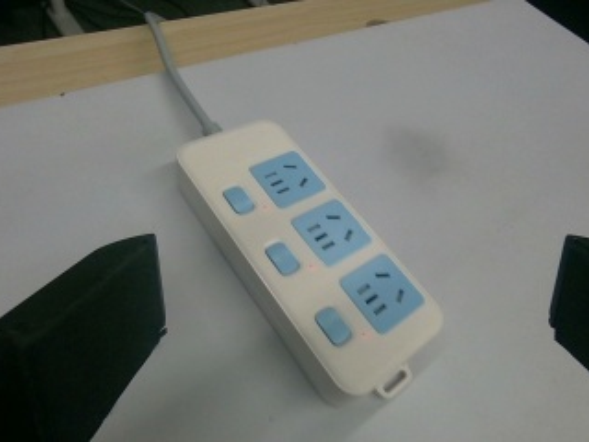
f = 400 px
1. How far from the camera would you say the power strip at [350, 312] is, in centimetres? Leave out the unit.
19.2
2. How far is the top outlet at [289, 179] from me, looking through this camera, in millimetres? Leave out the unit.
231
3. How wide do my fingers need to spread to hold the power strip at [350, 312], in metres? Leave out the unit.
0.072
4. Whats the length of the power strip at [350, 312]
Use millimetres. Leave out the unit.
174
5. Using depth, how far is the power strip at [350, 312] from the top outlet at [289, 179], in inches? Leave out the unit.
3.3
